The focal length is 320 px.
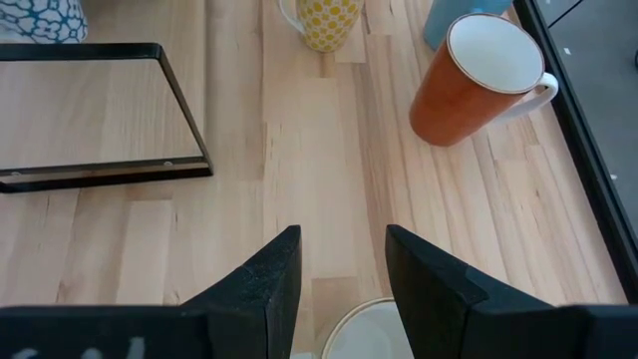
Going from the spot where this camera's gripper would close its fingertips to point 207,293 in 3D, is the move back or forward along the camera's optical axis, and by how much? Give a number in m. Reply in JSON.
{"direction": "back", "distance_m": 0.047}

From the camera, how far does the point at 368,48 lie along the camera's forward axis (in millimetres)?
437

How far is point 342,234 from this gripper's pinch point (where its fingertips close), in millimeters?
232

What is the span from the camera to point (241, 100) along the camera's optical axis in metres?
0.38

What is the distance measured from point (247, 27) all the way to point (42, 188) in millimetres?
297

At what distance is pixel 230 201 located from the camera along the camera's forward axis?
1.103ft

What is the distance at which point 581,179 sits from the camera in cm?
39.9

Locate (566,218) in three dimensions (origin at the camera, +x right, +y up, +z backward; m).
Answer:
(0.290, -0.045, -0.376)

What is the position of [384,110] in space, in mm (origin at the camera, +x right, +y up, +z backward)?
(80, 88, -403)

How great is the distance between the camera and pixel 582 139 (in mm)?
398

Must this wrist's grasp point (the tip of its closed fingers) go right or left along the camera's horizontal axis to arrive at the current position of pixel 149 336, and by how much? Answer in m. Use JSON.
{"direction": "left", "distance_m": 0.029}

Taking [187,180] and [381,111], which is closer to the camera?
[187,180]

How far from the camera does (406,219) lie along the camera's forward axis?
1.158ft

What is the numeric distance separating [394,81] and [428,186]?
0.486ft

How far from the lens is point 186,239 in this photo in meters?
0.32

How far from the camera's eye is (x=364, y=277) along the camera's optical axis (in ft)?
1.06

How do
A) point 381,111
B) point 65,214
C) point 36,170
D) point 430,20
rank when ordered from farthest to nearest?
point 430,20
point 381,111
point 65,214
point 36,170

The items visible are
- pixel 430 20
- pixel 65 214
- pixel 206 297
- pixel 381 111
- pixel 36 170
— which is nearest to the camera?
pixel 206 297

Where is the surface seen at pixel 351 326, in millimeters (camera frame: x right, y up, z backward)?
(30, -137, -303)

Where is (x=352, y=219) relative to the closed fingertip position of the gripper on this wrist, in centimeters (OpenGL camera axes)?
(2.4, -2.3, -23.6)

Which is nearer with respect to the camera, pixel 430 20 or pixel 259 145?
pixel 259 145

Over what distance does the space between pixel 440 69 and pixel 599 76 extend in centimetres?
195.9

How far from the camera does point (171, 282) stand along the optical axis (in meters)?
0.30

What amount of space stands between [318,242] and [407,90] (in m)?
0.23

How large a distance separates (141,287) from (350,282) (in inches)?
7.75

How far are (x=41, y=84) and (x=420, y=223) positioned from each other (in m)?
0.41
